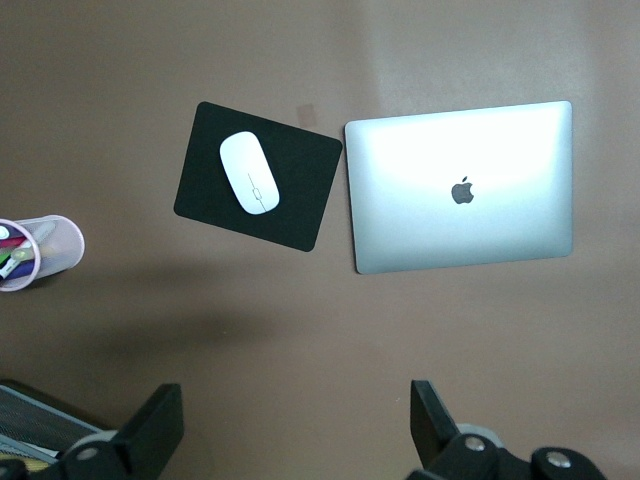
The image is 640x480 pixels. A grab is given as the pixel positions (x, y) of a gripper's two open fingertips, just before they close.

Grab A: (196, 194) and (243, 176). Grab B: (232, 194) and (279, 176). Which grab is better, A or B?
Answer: B

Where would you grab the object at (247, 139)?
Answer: [[225, 182], [276, 162]]

